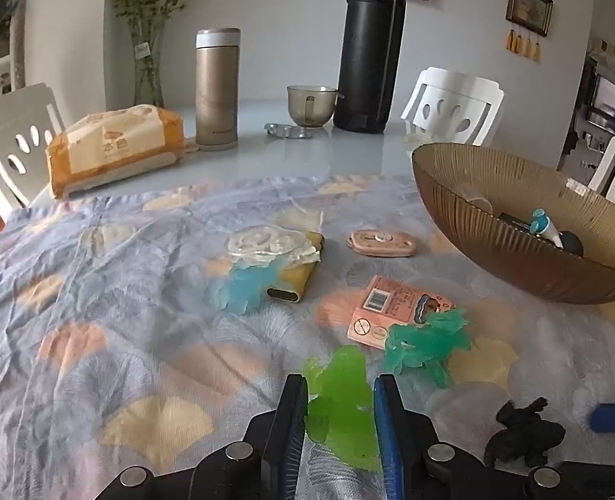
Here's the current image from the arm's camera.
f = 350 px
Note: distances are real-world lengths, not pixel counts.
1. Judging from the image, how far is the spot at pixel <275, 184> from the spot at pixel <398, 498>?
36.8 cm
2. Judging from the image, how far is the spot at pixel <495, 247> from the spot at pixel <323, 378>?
15.3 cm
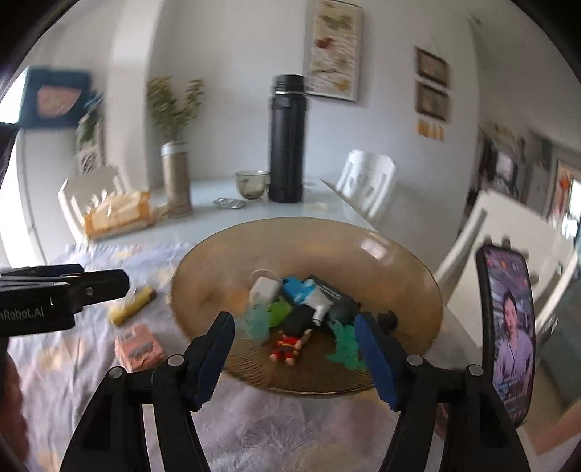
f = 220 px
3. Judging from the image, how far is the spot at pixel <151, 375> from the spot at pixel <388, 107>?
129.8 cm
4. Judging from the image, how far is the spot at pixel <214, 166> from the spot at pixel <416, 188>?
113.3 cm
